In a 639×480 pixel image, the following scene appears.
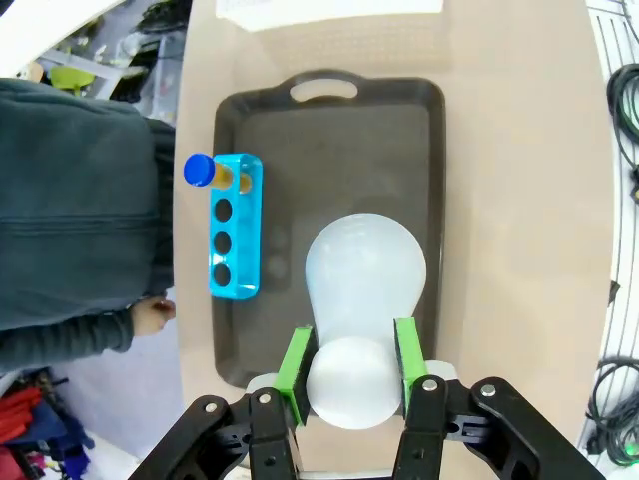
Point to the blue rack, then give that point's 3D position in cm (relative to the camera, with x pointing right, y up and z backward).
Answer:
(244,241), at (-9.3, 0.5, -42.6)

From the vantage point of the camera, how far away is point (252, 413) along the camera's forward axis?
10.0 cm

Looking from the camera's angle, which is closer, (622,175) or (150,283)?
(622,175)

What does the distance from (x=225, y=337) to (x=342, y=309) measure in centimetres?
35.2

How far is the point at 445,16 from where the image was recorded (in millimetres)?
373

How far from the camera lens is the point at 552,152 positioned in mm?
352

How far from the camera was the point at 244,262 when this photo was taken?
1.410ft

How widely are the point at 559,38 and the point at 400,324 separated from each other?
0.439 m

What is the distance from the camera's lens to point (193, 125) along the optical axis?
489mm

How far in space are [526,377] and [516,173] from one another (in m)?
0.246

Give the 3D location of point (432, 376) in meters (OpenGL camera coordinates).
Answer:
(0.035, -0.041, -0.106)

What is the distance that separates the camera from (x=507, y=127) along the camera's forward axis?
0.366 metres

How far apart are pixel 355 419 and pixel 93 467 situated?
3301mm

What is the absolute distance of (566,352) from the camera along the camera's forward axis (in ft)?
1.179

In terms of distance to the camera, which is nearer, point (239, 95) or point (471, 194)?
point (471, 194)

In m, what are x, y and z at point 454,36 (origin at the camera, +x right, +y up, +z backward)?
(0.163, 0.257, -0.373)

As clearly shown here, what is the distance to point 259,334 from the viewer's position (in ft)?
1.560
